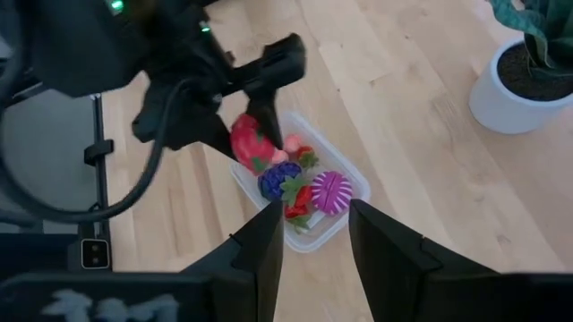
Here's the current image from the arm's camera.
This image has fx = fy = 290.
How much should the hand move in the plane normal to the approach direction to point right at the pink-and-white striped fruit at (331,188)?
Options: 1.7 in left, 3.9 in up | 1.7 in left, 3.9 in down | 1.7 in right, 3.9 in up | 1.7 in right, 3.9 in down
1.7 in right, 3.9 in down
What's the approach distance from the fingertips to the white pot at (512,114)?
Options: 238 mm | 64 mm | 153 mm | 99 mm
238 mm
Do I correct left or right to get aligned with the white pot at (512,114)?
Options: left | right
right
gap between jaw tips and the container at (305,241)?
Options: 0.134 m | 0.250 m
0.250 m
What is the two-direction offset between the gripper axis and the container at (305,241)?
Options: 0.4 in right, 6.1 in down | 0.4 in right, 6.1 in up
0.4 in right, 6.1 in down
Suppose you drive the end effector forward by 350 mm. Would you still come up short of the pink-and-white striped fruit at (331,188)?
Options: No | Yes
No
